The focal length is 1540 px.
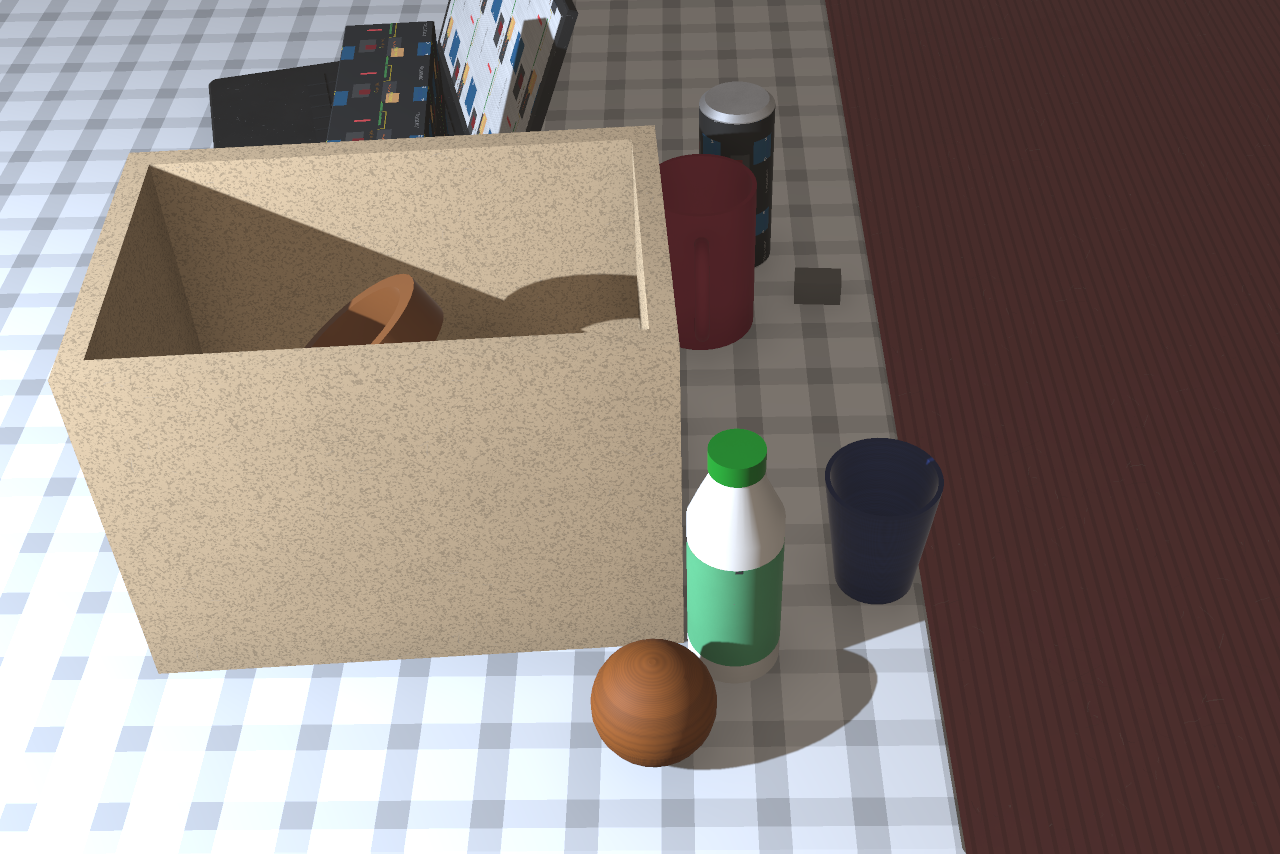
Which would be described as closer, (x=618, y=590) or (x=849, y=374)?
(x=618, y=590)

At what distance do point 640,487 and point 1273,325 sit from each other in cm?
151.9

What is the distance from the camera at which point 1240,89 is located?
2.498 metres

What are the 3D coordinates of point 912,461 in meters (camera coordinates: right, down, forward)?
(0.156, 0.020, 0.885)

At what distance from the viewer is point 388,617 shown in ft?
2.807

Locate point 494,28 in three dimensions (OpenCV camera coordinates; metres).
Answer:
(-0.115, -0.315, 1.219)

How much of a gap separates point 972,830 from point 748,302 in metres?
0.683

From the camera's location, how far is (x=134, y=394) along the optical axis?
738mm

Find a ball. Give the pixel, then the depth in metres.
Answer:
(653, 702), 0.778 metres

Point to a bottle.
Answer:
(735, 561)

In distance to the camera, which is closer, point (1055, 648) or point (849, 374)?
point (849, 374)

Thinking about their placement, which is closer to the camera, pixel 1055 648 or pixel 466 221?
pixel 466 221

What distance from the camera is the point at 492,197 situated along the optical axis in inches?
35.21

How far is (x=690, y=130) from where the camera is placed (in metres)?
1.292

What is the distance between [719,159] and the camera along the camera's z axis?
1054 mm

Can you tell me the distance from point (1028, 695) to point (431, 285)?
0.937 meters

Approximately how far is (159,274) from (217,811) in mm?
301

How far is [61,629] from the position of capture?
0.904 m

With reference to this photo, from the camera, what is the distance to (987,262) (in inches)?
85.52
